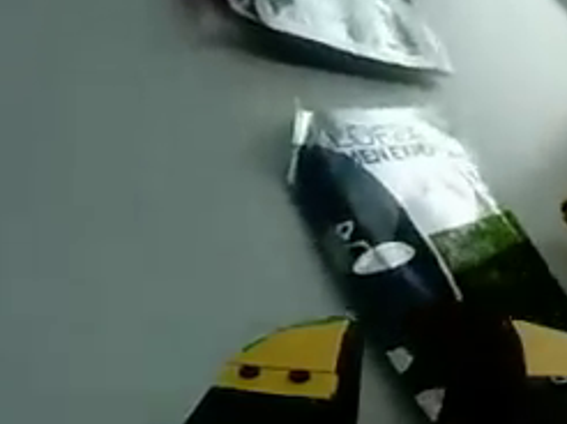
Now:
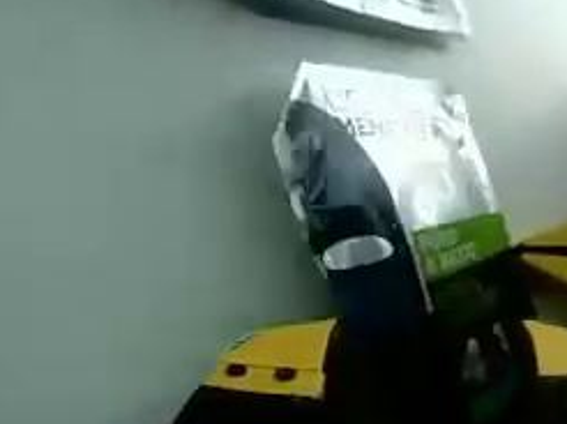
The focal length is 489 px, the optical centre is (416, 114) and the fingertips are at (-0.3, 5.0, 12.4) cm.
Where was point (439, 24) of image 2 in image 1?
[424, 62]
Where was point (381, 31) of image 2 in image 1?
[377, 72]
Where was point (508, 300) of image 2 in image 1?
[531, 287]
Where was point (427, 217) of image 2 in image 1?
[441, 223]
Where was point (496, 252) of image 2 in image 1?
[510, 244]
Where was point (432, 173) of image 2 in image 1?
[438, 188]
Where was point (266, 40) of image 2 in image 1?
[278, 83]
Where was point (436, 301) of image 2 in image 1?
[463, 290]
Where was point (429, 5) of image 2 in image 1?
[413, 48]
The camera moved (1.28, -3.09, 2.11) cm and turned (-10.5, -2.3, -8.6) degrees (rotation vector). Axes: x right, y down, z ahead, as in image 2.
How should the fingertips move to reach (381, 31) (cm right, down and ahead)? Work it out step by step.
Match in image 1: (377, 72)
Lens distortion: small
Corrected for the turn = (377, 72) rotated by (10.5, 2.3, 8.6) degrees = (409, -24)
Parallax in y = -24 − 31 = -55 px
Pixels from centre = -24 − 114 = -138 px
Depth = (focal length × move down − pixels from centre × move ahead) / parallax = (489 × (-3.09) − (-138) × 2.11) / (-55) = (-1511.01 − (-291.18)) / (-55) = -1219.83 / (-55) = 22.2 cm
Right of the camera = (x − centre x) × depth / focal length = (381 − 416) × 22.2 / 489 = -1.6 cm
Down from the camera = (y − centre y) × depth / focal length = (31 − 114) × 22.2 / 489 = -3.8 cm
From the fingertips = (right, down, depth) − fingertips = (-1.6, -3.8, 22.2) − (-0.3, 5.0, 12.4) = (-1.3, -8.8, 9.8) cm
Would the fingertips close on that exact spot? no
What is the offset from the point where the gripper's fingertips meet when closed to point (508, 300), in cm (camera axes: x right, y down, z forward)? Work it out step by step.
Match in image 1: (531, 287)
Lens distortion: large, but it has little effect on this depth
Corrected for the turn = (531, 287) rotated by (10.5, 2.3, 8.6) degrees = (526, 208)
Parallax in y = 208 − 300 = -92 px
Pixels from centre = 208 − 114 = 94 px
Depth = (focal length × move down − pixels from centre × move ahead) / parallax = (489 × (-3.09) − 94 × 2.11) / (-92) = (-1511.01 − 198.34) / (-92) = -1709.35 / (-92) = 18.6 cm
Right of the camera ≈ 3.7 cm
Down from the camera ≈ 7.6 cm
From the fingertips = (right, down, depth) − fingertips = (3.7, 7.6, 18.6) − (-0.3, 5.0, 12.4) = (4.0, 2.6, 6.2) cm
Would the fingertips close on that exact spot? no
